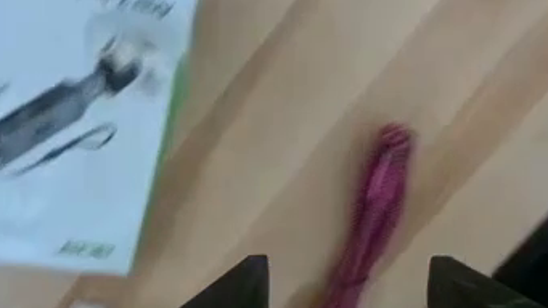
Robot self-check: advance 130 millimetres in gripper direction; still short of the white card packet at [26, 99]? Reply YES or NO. NO
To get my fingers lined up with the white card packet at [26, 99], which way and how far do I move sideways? For the white card packet at [26, 99]: 96 millimetres to the left.
